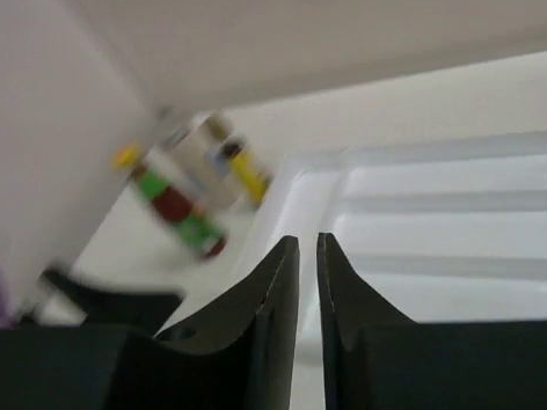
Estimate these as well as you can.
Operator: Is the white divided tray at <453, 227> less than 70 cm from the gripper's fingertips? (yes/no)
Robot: yes
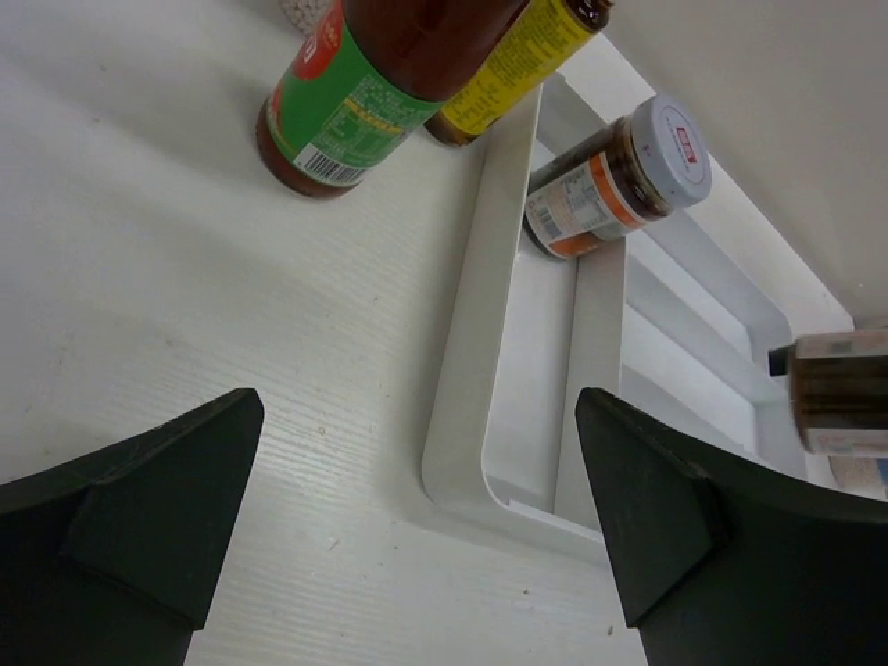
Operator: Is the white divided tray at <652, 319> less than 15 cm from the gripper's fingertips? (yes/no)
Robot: no
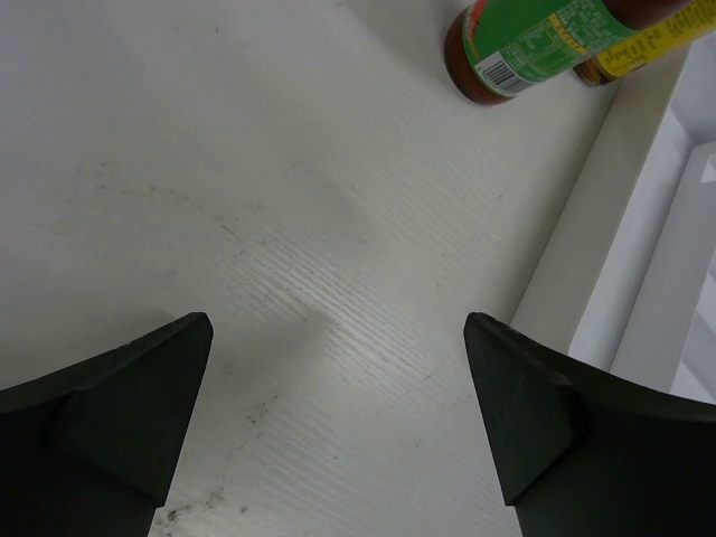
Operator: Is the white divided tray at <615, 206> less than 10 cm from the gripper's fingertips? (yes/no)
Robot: no
